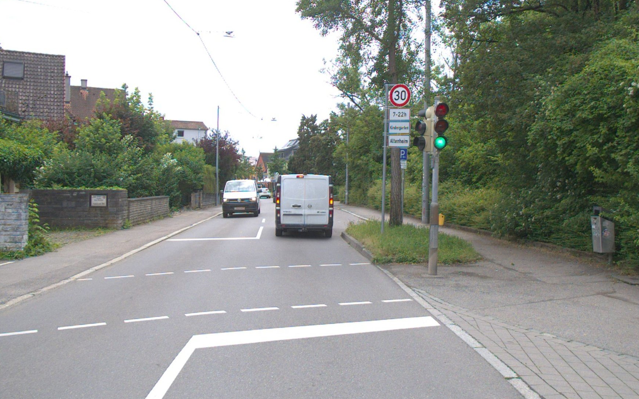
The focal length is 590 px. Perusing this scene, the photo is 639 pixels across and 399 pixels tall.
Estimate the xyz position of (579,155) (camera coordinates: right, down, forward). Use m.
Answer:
(5.43, -0.88, 12.32)

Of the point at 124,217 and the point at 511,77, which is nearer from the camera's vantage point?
the point at 511,77

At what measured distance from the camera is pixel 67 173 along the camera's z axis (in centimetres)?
2196

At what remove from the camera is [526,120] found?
14.5 m

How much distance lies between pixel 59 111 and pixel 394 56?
95.4ft

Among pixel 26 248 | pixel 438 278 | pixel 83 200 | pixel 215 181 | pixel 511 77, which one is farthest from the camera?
pixel 215 181

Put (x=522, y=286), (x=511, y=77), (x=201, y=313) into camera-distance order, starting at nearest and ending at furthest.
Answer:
(x=201, y=313) < (x=522, y=286) < (x=511, y=77)

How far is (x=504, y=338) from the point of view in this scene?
21.0ft

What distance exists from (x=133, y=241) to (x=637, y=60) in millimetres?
13536

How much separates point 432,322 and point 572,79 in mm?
9060

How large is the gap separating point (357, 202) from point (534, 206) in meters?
34.0

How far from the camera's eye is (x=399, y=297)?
883 centimetres

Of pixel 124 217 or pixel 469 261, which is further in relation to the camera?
pixel 124 217

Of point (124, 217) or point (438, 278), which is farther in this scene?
point (124, 217)

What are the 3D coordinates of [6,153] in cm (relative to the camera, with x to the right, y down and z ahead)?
(-939, -130, 1784)

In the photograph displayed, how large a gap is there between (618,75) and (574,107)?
3.21 feet

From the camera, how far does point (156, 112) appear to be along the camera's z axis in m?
29.5

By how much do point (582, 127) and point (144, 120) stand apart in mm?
21034

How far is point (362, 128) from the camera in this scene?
157ft

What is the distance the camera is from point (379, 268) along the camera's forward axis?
12.1 metres

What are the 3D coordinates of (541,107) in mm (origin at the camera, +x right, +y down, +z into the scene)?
(5389, -2137, 14311)

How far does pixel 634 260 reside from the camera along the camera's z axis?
10.8m

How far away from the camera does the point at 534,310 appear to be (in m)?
8.06
